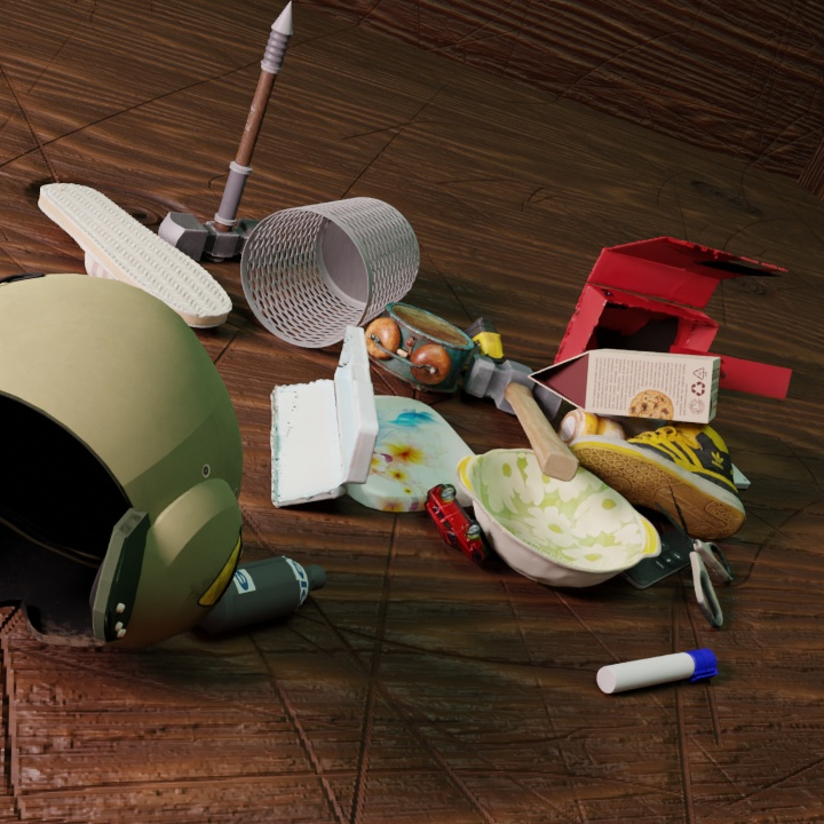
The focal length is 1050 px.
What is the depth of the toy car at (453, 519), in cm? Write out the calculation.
Edge pixels: (432, 487), (481, 562)
Physical span across the line of sight ~ 8.5 cm
Span in the image = sqrt((481 - 432)**2 + (562 - 487)**2) = 90 px
Distance = focal length * physical span / span in the image = 1050 * 8.5 / 90 = 99.2 cm
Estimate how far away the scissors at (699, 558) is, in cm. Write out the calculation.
Edge pixels: (668, 490), (723, 625)
Physical span across the line of sight ~ 15.3 cm
Span in the image = sqrt((723 - 668)**2 + (625 - 490)**2) = 146 px
Distance = focal length * physical span / span in the image = 1050 * 15.3 / 146 = 110.0 cm
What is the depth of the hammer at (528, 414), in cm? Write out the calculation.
Edge pixels: (474, 358), (578, 467)
Physical span across the line of sight ~ 16.5 cm
Span in the image = sqrt((578 - 474)**2 + (467 - 358)**2) = 151 px
Distance = focal length * physical span / span in the image = 1050 * 16.5 / 151 = 114.7 cm
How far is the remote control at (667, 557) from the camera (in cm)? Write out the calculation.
Edge pixels: (636, 588), (689, 536)
Physical span across the line of sight ~ 8.0 cm
Span in the image = sqrt((689 - 636)**2 + (588 - 536)**2) = 74 px
Distance = focal length * physical span / span in the image = 1050 * 8.0 / 74 = 113.5 cm
